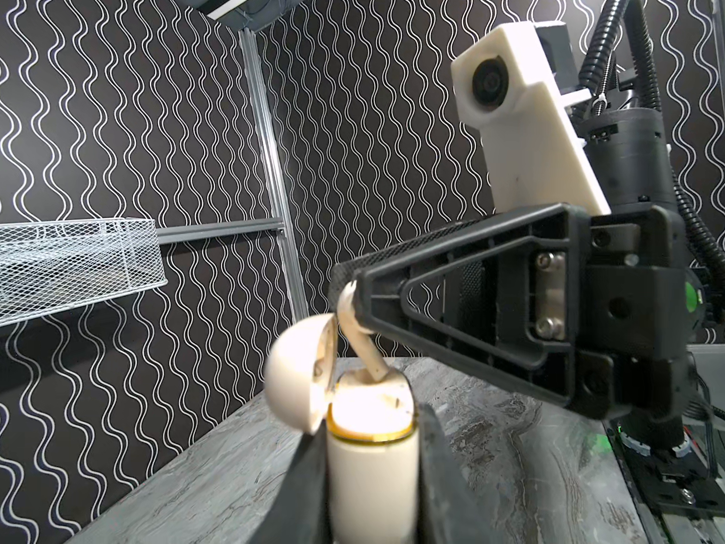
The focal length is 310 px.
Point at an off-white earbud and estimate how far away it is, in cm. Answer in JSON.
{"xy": [358, 342], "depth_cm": 9.3}
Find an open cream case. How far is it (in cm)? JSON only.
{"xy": [373, 473], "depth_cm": 6.5}
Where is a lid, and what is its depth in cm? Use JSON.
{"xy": [298, 376], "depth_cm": 7.1}
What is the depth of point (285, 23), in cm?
89.9
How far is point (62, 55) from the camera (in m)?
0.556
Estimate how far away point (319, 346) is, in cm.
7.8
